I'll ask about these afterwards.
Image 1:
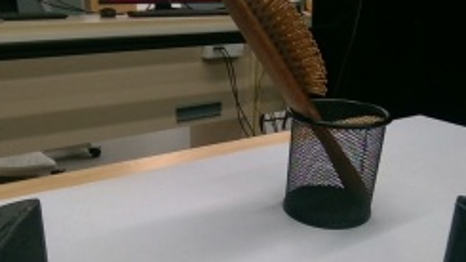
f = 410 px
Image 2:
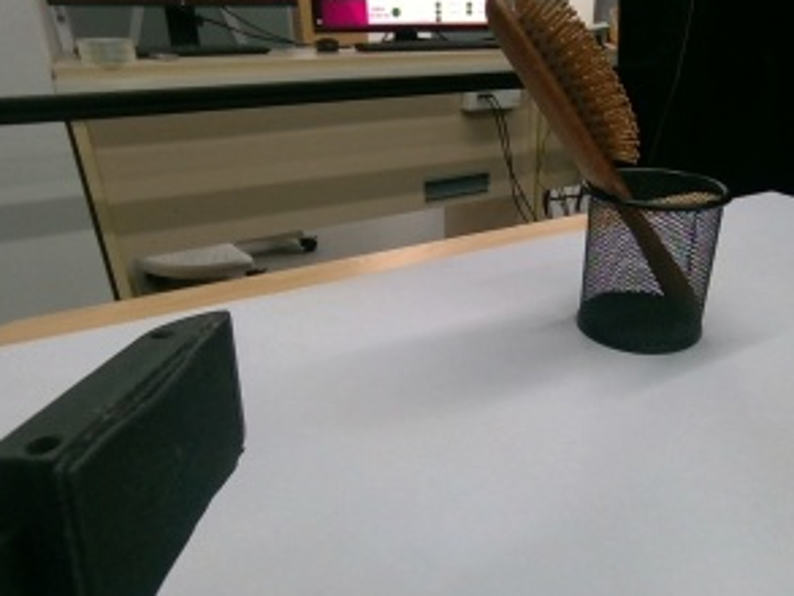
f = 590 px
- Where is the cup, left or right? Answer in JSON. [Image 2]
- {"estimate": "right"}
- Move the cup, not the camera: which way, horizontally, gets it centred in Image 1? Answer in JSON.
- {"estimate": "left"}
